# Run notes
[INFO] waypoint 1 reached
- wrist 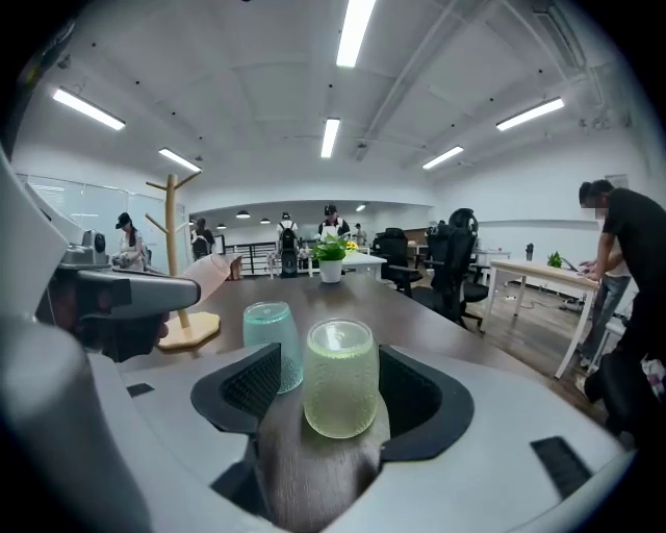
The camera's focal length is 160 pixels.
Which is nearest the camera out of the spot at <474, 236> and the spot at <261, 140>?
The spot at <474, 236>.
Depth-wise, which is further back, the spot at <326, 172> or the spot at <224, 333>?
The spot at <326, 172>.
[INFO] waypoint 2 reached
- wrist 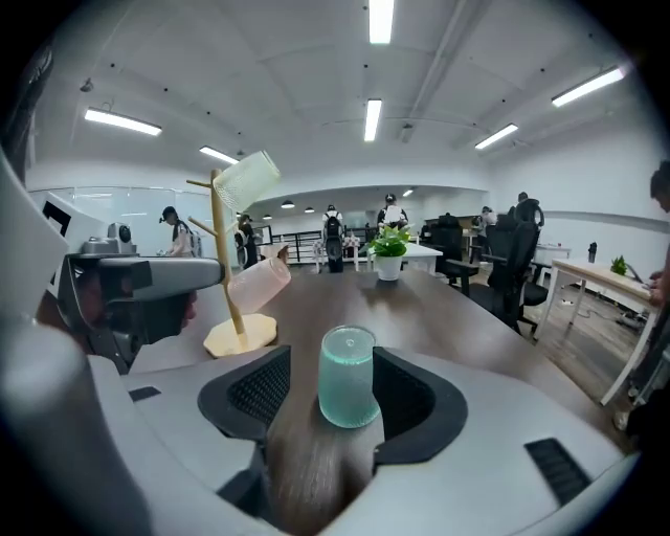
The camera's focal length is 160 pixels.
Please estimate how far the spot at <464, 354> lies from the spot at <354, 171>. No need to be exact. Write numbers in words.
Fifteen feet.
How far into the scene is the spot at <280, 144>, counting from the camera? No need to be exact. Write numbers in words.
Twelve feet.
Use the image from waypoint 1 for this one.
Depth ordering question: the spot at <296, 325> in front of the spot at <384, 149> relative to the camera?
Yes.
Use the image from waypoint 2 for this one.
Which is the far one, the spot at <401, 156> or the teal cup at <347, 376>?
The spot at <401, 156>.
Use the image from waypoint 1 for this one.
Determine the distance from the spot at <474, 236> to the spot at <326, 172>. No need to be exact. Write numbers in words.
Fourteen feet.
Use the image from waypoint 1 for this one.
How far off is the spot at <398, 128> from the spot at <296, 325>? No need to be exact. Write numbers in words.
Fourteen feet.
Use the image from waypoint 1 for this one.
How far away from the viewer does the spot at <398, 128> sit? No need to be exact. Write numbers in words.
Nine feet.
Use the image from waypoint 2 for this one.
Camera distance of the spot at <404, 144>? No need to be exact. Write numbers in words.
Eleven feet.
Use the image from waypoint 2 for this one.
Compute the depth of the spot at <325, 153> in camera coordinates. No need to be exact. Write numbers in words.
Twelve feet.
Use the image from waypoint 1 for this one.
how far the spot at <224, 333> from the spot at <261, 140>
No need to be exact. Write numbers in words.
Fifteen feet.
